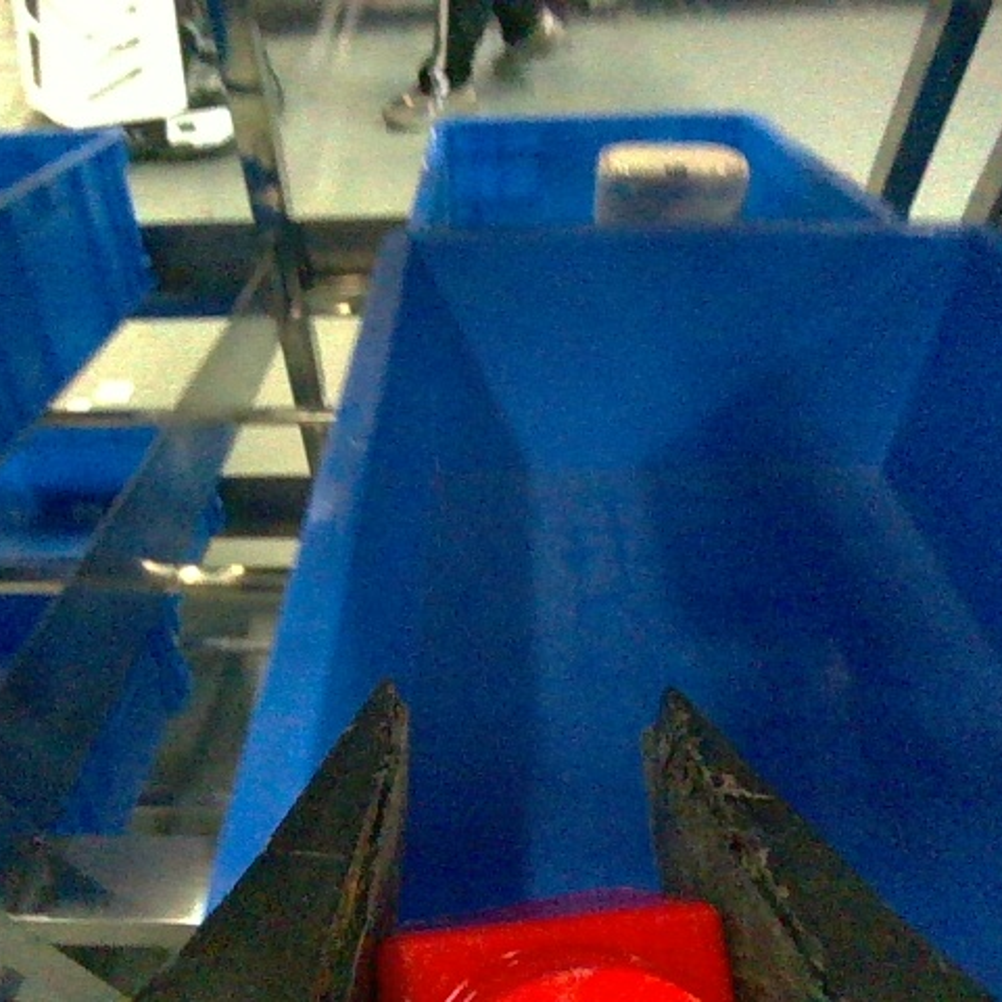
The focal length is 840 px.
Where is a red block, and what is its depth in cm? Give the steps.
Location: (556, 950)
Endpoints: (380, 946), (727, 946)
Apparent span = 727 − 380 = 347 px
Actual span ≈ 3.2 cm
Distance from the camera = focal length × actual span / apparent span = 840 × 3.2 / 347 = 7.7 cm
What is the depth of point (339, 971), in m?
0.066
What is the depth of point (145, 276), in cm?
93.7
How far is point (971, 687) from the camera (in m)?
0.439
